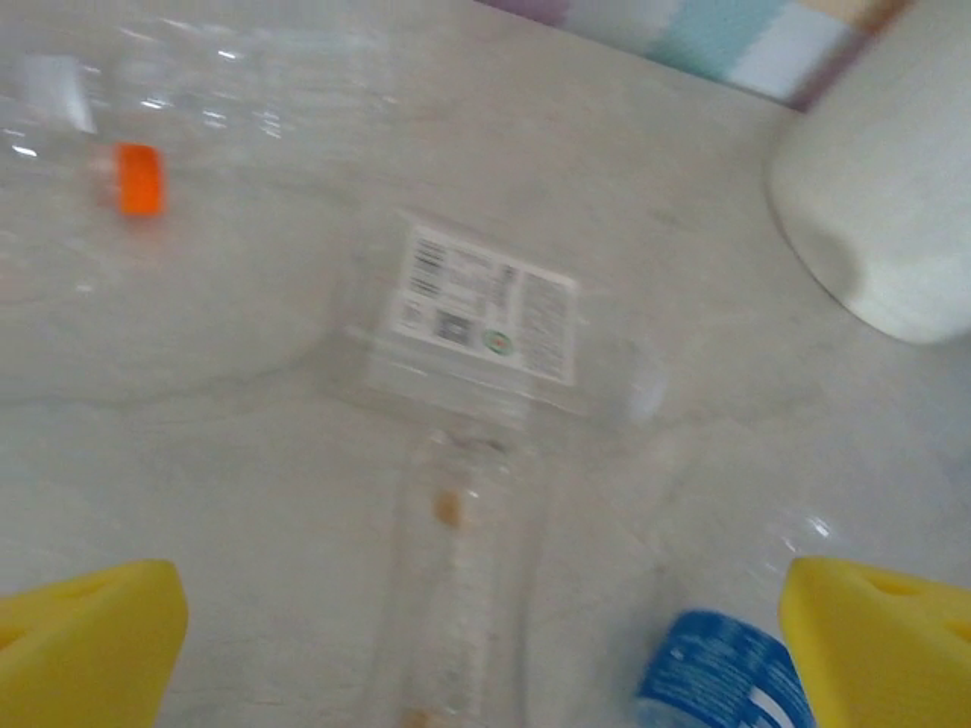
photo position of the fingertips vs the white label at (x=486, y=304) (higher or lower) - lower
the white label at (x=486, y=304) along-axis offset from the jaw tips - 18 centimeters
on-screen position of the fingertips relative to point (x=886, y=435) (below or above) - below
